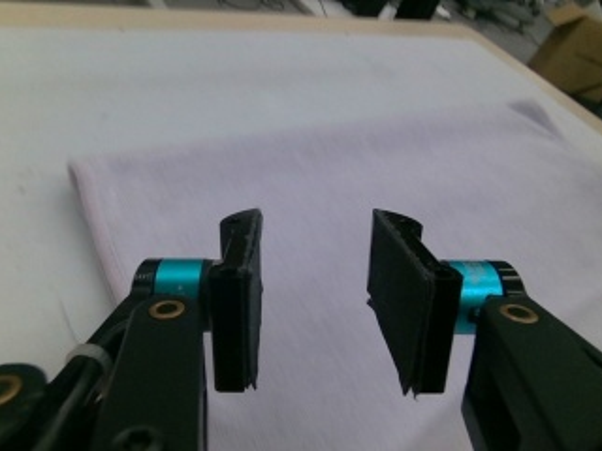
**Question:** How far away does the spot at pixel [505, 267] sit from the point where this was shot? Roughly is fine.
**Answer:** approximately 8 centimetres

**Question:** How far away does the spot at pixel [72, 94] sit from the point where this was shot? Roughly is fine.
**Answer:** approximately 21 centimetres

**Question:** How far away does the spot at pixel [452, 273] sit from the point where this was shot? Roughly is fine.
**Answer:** approximately 7 centimetres

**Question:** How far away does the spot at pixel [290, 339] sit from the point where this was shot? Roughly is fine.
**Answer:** approximately 16 centimetres

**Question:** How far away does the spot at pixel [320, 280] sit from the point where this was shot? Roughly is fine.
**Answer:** approximately 18 centimetres

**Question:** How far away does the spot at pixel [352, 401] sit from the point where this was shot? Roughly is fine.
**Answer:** approximately 15 centimetres

